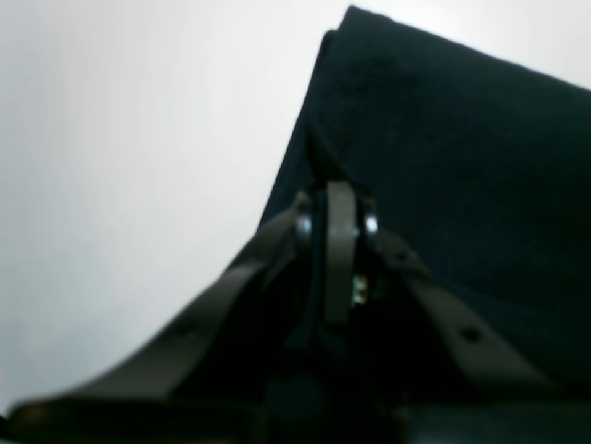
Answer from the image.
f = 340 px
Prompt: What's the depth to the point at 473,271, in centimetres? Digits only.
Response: 14.3

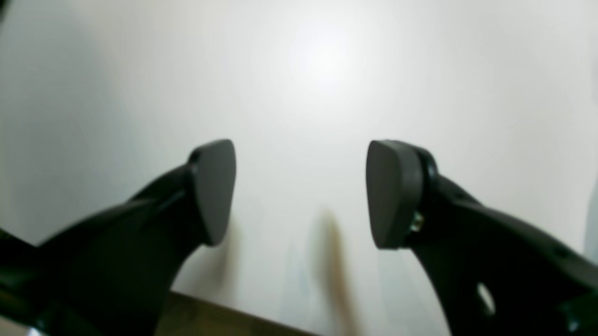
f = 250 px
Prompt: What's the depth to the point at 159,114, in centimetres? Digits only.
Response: 20.7

